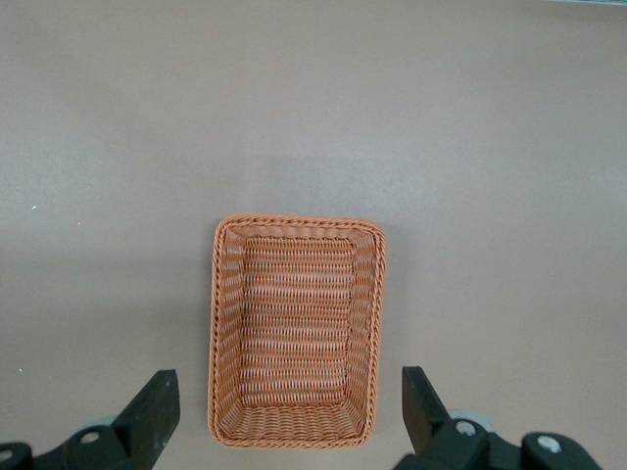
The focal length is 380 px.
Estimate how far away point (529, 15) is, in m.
0.59
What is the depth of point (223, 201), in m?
0.59
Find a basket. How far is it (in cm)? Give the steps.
Position in the image: (297, 293)
Edge pixels: (290, 447), (300, 218)
Apparent span = √((300 − 290)² + (447 − 218)²) = 229 px
Real span ≈ 33.5 cm
Depth = focal length × real span ÷ apparent span = 380 × 33.5 ÷ 229 = 55.6 cm
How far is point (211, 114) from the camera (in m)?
0.58
